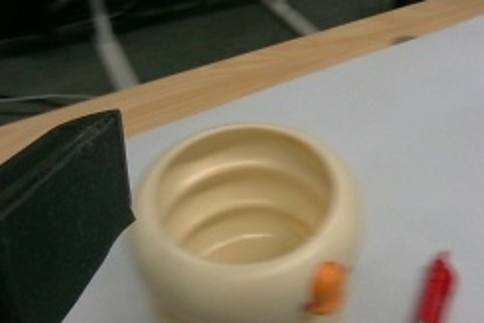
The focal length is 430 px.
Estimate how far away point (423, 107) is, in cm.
39.9
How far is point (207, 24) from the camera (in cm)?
181.6
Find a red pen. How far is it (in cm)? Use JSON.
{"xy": [437, 290], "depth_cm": 24.4}
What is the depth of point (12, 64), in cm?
153.7
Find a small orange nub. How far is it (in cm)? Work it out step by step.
Location: (329, 276)
Edges: (323, 313), (335, 263)
Size in pixels = sqrt((335 - 323)**2 + (313 - 263)**2) = 51 px
Real size ~ 2.0 cm
Distance from the camera = focal length * real size / size in pixels = 430 * 2.0 / 51 = 16.9 cm
